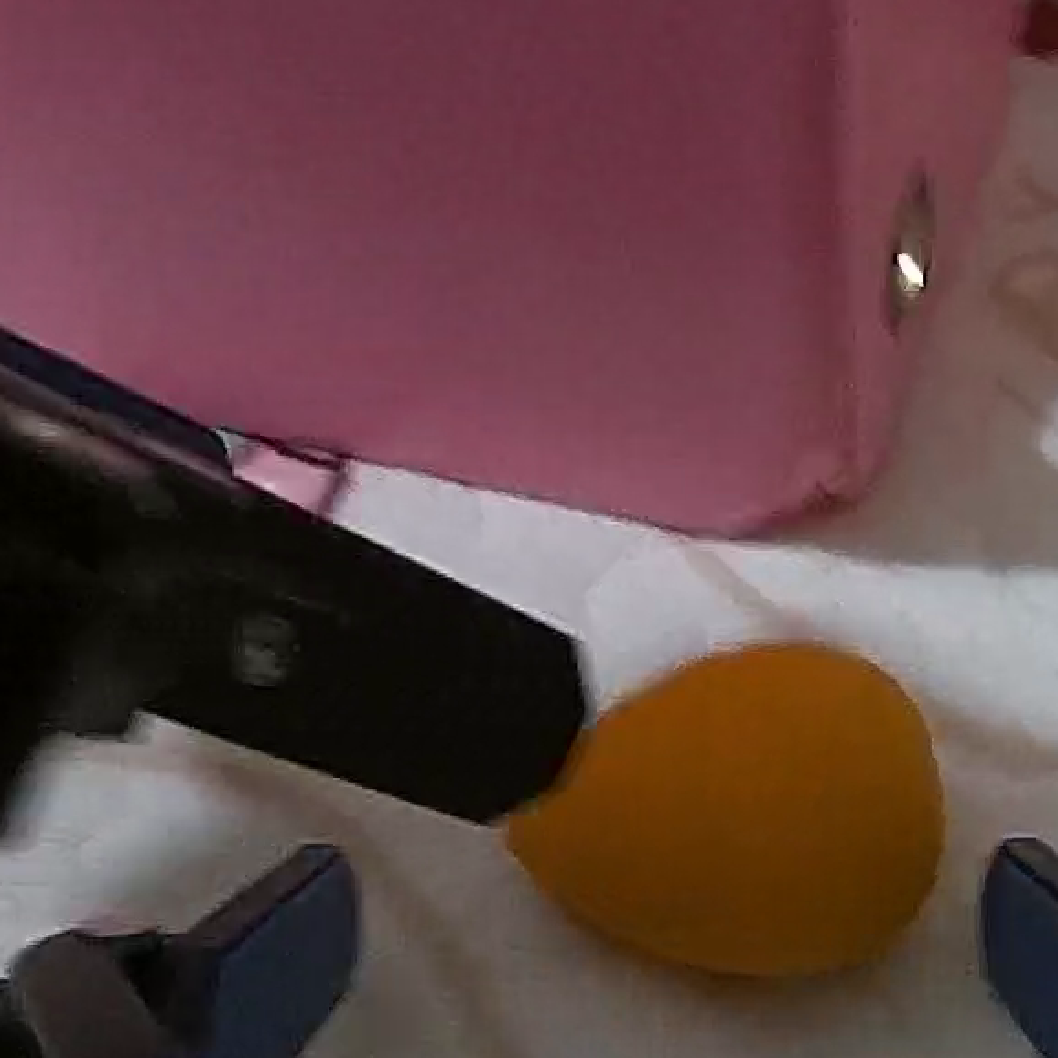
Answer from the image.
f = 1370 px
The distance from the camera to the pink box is 161mm.
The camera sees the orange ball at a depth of 147mm.
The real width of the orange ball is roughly 41mm.
